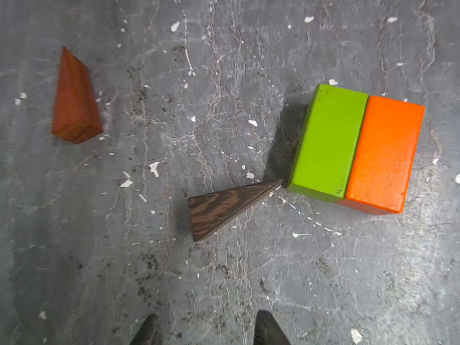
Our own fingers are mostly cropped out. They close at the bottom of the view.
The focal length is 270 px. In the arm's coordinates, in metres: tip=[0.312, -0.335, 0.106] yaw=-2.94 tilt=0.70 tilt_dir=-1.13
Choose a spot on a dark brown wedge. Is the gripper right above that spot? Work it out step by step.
Dark brown wedge: pixel (229, 207)
Spot straight below the gripper: (234, 287)
Gap right in the picture ≈ 0.001 m
Gap up in the picture ≈ 0.046 m
Picture right, in the arm's axes = (cos(yaw), sin(yaw)) = (cos(-2.94), sin(-2.94)) = (-0.980, -0.200)
Picture up, in the arm's axes = (-sin(yaw), cos(yaw)) = (0.200, -0.980)
Move = gap right × picture right + gap up × picture up = 0.001 × (-0.980, -0.200) + 0.046 × (0.200, -0.980) = (0.008, -0.045) m
Target = tip + move = (0.312, -0.335) + (0.008, -0.045) = (0.320, -0.380) m
Length of the move = √(0.008² + (-0.045)²) = 0.046 m
Lined up (within 0.02 m)? 0.046 ≥ 0.02, so no
